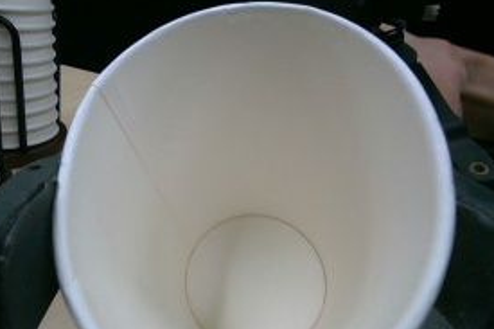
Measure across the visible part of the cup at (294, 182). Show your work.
Physical size ≈ 7.2 cm
Opposite edges: (58, 182), (451, 182)
Size in pixels = 451 - 58 = 393 px
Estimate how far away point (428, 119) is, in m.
0.07
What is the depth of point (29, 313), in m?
0.07
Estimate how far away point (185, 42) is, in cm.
9.3
